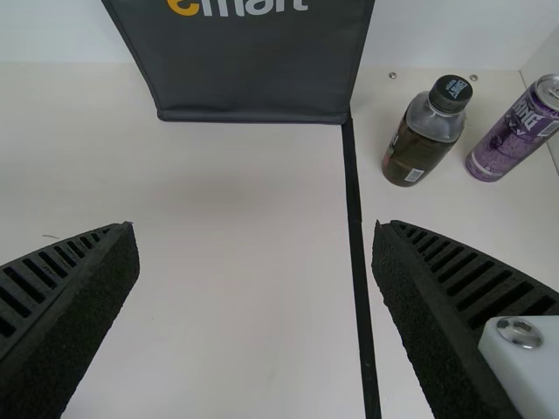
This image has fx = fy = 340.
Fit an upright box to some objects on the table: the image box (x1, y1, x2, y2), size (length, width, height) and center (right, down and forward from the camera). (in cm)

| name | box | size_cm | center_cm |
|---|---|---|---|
| brown plastic bottle | [383, 75, 473, 187] | [6.4, 4.7, 16.9] | [17.5, -8.4, 42.9] |

